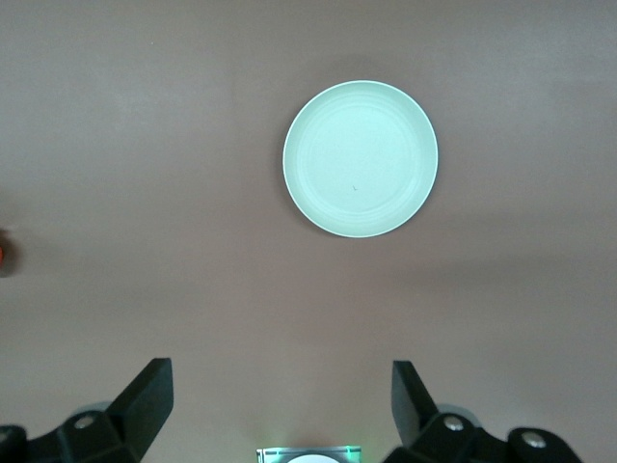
The green plate has a width of 8.9in.
